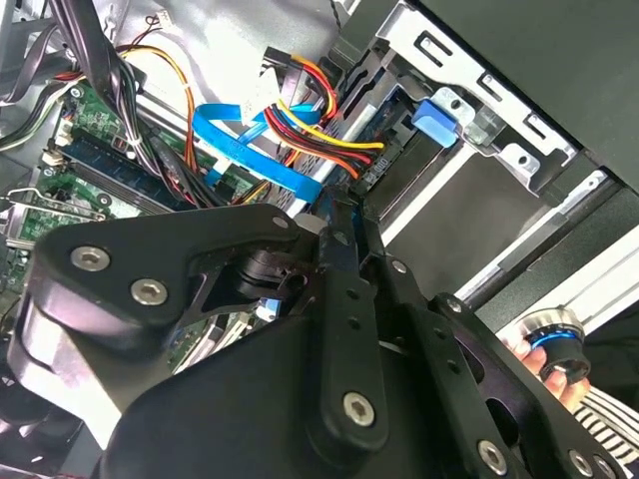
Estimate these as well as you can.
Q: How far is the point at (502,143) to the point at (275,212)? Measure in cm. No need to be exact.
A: 9 centimeters
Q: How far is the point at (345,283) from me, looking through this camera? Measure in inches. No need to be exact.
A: 4 inches
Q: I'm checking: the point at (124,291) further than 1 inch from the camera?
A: Yes
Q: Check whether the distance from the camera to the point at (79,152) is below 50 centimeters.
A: Yes
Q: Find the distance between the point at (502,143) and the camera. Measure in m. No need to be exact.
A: 0.15 meters
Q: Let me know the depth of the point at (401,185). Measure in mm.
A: 163 millimeters
